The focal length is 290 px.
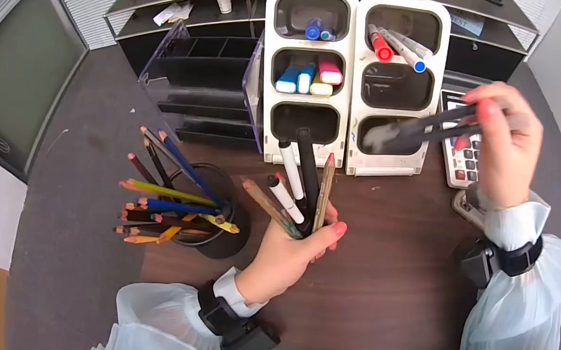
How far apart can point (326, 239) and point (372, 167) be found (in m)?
0.139

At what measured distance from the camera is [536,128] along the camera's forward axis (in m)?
0.154

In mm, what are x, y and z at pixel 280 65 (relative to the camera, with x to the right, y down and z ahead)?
(-2, -159, 403)

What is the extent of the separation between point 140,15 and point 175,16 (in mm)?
282

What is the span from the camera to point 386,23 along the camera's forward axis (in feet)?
1.116

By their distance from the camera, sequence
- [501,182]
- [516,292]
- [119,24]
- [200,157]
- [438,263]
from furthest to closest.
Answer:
[119,24] > [200,157] > [438,263] > [516,292] > [501,182]

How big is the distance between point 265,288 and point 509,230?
0.791ft

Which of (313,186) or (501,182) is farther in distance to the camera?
(313,186)

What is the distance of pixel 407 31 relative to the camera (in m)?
0.338

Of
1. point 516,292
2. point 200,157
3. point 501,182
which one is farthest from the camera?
point 200,157

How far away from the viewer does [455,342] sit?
275 millimetres

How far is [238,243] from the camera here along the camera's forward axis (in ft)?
1.176

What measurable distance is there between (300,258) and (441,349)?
0.227m

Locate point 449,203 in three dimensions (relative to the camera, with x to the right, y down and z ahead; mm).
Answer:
(240, 42, 363)

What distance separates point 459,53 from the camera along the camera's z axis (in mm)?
1832

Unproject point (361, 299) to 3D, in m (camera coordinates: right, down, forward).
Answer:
(0.095, 0.151, 0.318)

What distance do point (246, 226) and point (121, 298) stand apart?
0.605 feet

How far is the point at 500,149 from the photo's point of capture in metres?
0.163

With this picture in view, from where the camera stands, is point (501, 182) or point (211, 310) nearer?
point (501, 182)

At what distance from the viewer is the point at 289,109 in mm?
396

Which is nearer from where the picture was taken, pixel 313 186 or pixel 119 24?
pixel 313 186

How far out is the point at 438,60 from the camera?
271mm

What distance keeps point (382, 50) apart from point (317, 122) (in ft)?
0.555
